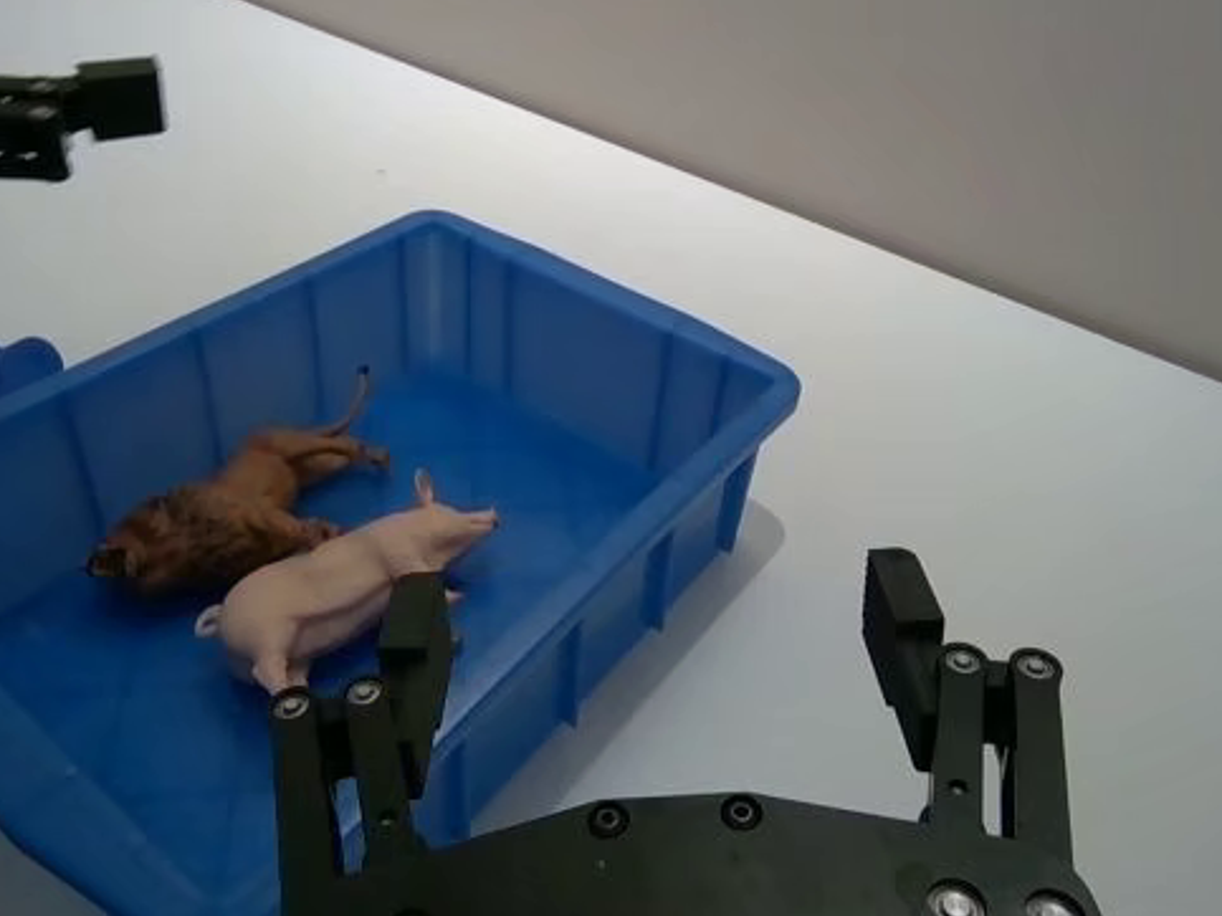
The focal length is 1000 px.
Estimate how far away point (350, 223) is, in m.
0.532
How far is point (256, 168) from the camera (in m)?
0.573
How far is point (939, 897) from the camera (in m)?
0.102
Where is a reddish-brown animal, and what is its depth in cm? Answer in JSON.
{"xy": [196, 537], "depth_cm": 30.9}
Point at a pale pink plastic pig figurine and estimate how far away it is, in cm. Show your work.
Location: (304, 606)
Endpoints: (236, 662), (433, 499)
Apparent size = √((433 − 236)² + (662 − 499)²) = 256 px
Physical size ≈ 8.0 cm
Distance = focal length × physical size / apparent size = 1000 × 8.0 / 256 = 31.2 cm
